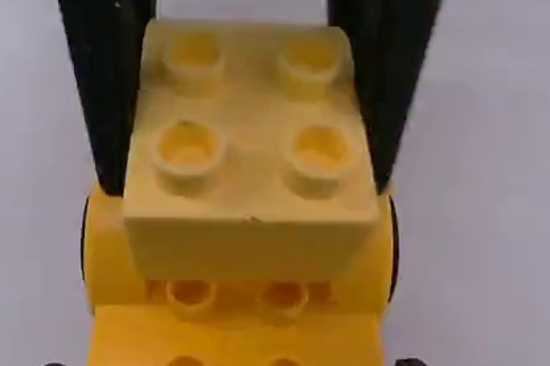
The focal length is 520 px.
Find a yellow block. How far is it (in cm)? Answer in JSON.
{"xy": [251, 176], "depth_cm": 6.8}
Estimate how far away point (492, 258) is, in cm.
12.7
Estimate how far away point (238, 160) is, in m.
0.069
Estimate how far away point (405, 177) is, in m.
0.141
